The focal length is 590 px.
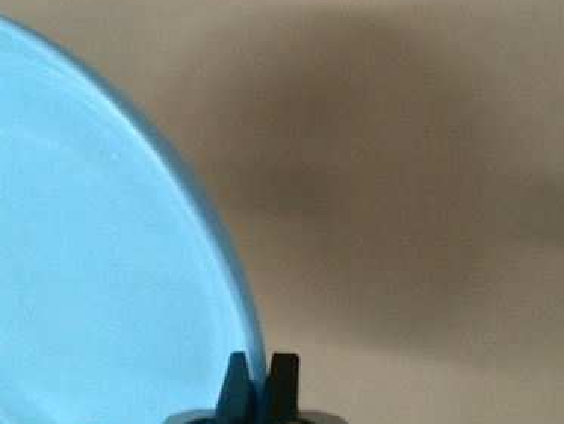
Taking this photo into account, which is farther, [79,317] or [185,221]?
[79,317]

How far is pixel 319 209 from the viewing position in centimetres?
33.9

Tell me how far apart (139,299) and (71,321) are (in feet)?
0.100

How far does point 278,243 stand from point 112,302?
0.184 m

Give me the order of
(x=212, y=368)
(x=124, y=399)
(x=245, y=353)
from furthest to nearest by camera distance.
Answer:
(x=124, y=399) > (x=212, y=368) > (x=245, y=353)

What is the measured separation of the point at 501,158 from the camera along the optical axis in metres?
0.285

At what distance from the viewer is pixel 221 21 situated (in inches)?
12.16

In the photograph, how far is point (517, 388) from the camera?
1.122ft

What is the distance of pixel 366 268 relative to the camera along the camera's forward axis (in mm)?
345

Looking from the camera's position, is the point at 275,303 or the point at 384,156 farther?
the point at 275,303

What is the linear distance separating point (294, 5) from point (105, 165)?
0.166m

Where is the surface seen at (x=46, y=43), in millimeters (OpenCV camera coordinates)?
(-57, -41, 141)

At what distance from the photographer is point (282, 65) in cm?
30.7

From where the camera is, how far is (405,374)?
0.371 meters

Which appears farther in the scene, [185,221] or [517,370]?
[517,370]

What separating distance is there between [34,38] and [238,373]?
96 millimetres

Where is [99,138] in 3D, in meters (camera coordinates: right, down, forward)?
(-0.049, -0.020, 0.159)

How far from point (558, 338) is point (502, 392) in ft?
0.175

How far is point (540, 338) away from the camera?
1.053 feet

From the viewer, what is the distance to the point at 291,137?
0.324 metres

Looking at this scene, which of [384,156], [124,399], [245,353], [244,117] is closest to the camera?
[245,353]

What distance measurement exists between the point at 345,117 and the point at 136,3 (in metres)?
0.133

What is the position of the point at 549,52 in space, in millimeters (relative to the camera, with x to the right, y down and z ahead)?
(121, -72, 255)
